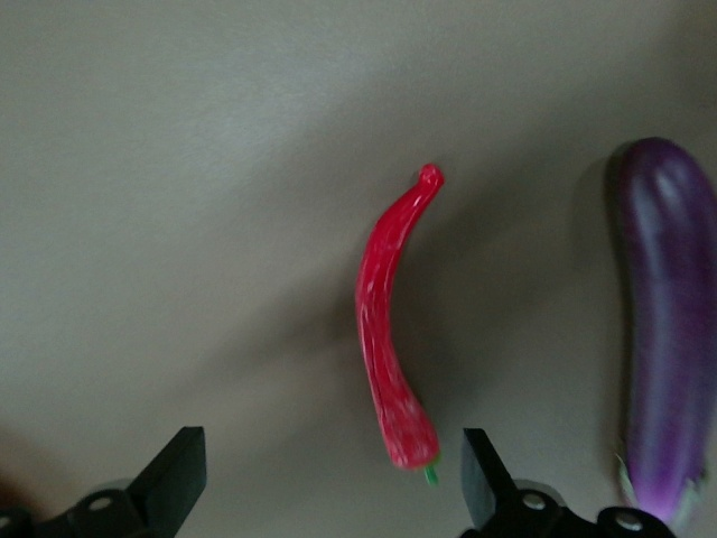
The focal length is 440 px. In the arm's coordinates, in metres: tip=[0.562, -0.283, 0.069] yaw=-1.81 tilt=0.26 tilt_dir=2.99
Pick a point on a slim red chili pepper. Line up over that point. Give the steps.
Slim red chili pepper: at (407, 428)
Spot straight below the gripper: (339, 341)
Error right in the image ≈ 0.034 m
Error up in the image ≈ -0.040 m
Image right, in the arm's axes = (cos(yaw), sin(yaw)) = (cos(-1.81), sin(-1.81)) = (-0.237, -0.972)
Image up, in the arm's axes = (-sin(yaw), cos(yaw)) = (0.972, -0.237)
Move = error right × image right + error up × image up = 0.034 × (-0.237, -0.972) + (-0.040) × (0.972, -0.237) = (-0.047, -0.024) m
Goal = tip + move = (0.562, -0.283) + (-0.047, -0.024) = (0.515, -0.307) m
Distance to move = √((-0.047)² + (-0.024)²) = 0.053 m
Lined up before the move (within 0.02 m)? 0.053 ≥ 0.02, so no
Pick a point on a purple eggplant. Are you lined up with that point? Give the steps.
Purple eggplant: at (666, 204)
Spot straight below the gripper: (339, 341)
Error right in the image ≈ 0.146 m
Error up in the image ≈ 0.076 m
Image right, in the arm's axes = (cos(yaw), sin(yaw)) = (cos(-1.81), sin(-1.81)) = (-0.237, -0.972)
Image up, in the arm's axes = (-sin(yaw), cos(yaw)) = (0.972, -0.237)
Move = error right × image right + error up × image up = 0.146 × (-0.237, -0.972) + 0.076 × (0.972, -0.237) = (0.039, -0.160) m
Goal = tip + move = (0.562, -0.283) + (0.039, -0.160) = (0.601, -0.443) m
Distance to move = √(0.039² + (-0.160)²) = 0.165 m
Lined up (within 0.02 m)? 0.165 ≥ 0.02, so no
